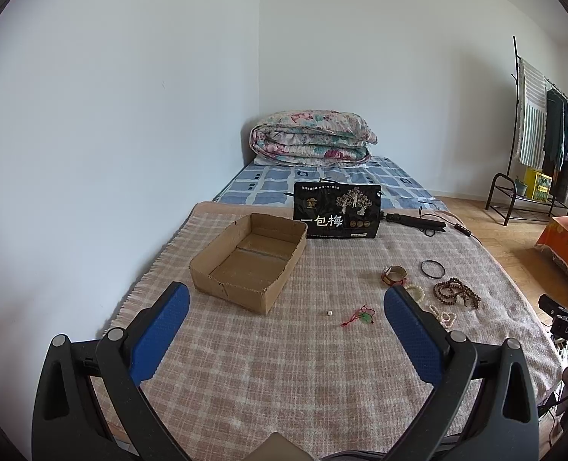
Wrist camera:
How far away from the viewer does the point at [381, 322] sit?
About 377 millimeters from the camera.

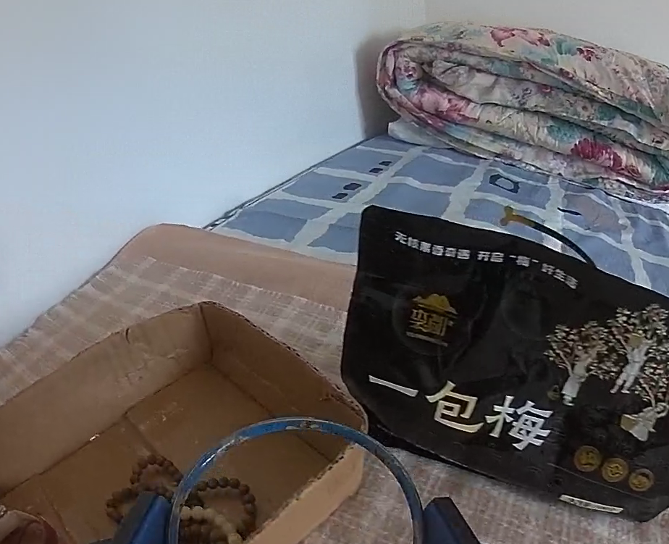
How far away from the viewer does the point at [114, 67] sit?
About 429 millimeters from the camera.

